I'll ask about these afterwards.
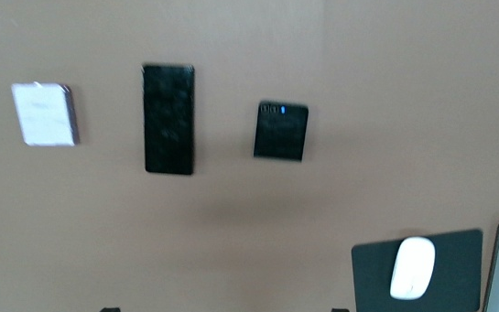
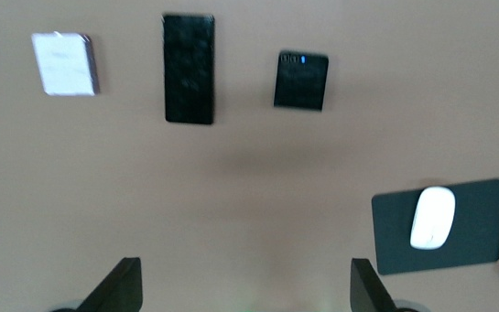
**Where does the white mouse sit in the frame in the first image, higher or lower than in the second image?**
lower

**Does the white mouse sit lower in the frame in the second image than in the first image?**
no

